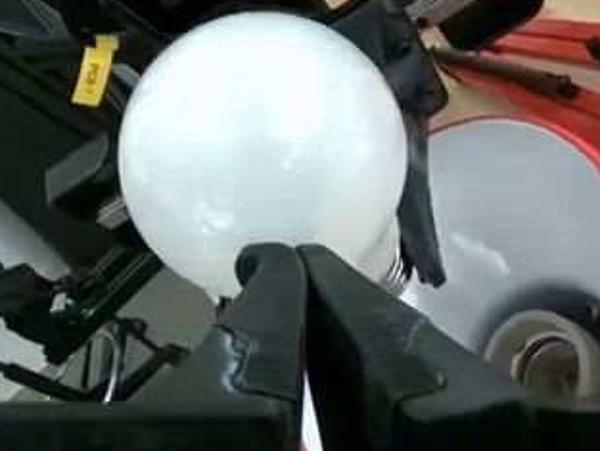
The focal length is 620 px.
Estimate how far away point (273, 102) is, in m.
0.125
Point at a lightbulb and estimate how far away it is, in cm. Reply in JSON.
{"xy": [261, 133], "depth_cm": 12.4}
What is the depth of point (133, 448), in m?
0.035
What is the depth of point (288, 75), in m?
0.126
